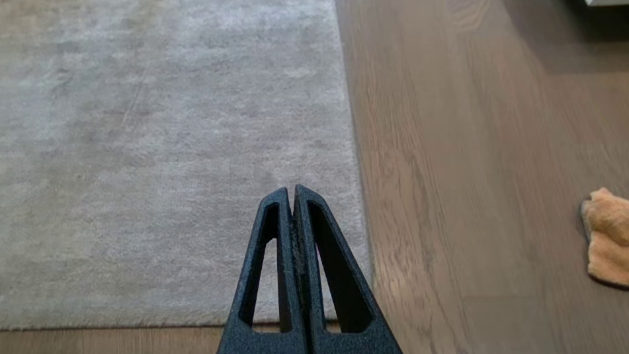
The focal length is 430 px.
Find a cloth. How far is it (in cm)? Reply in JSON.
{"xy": [616, 239], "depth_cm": 69.4}
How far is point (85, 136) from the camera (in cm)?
87.3
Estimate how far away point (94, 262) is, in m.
0.755
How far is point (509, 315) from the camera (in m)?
0.688
